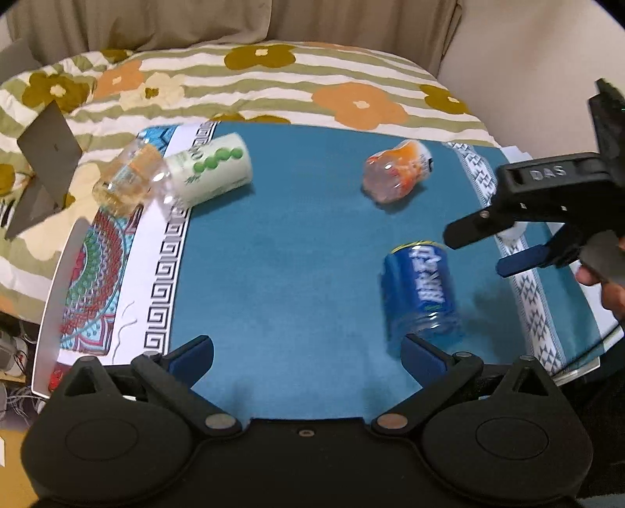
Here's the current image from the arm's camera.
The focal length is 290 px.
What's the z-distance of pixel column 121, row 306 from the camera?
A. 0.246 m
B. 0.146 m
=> A
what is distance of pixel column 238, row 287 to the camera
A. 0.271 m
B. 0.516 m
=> A
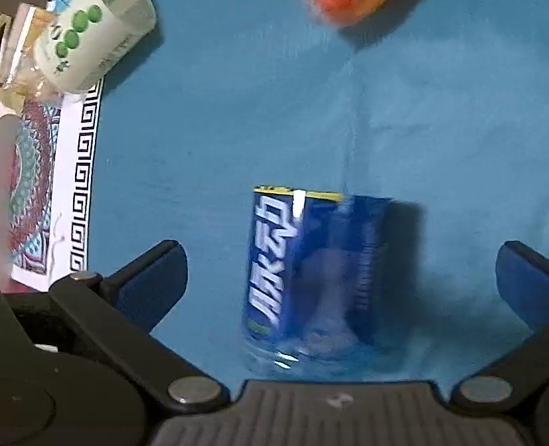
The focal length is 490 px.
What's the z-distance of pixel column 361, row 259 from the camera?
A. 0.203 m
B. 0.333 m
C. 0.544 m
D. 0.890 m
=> A
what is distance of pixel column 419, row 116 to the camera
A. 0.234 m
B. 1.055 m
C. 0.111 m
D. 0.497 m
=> A
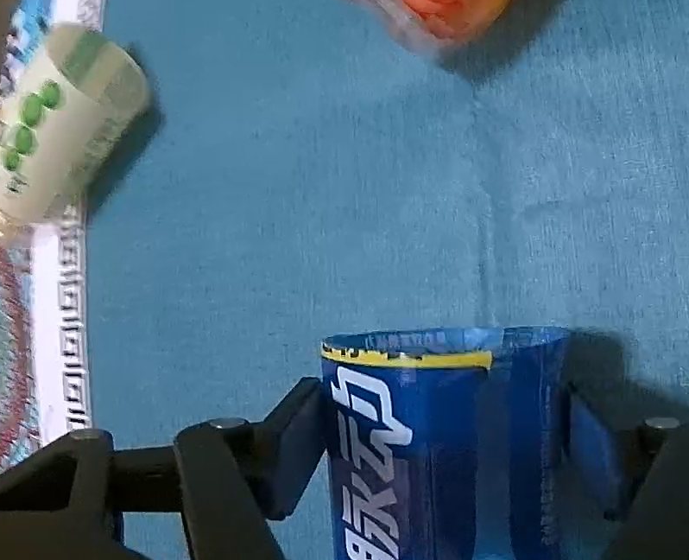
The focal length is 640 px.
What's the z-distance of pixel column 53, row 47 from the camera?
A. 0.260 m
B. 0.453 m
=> A
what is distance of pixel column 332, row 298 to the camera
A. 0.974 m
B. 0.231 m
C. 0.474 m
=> B
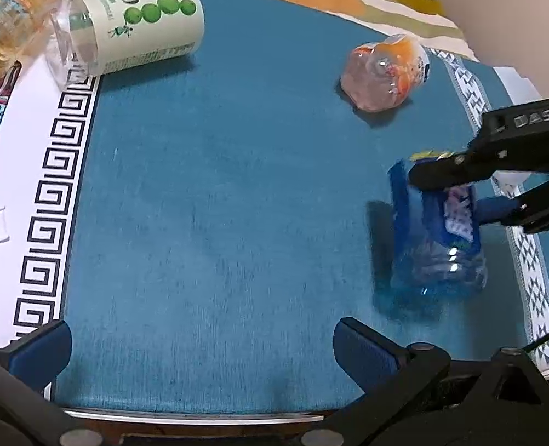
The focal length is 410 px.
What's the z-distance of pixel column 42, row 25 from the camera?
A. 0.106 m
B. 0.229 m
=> B
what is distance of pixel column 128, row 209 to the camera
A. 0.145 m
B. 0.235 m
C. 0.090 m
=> B
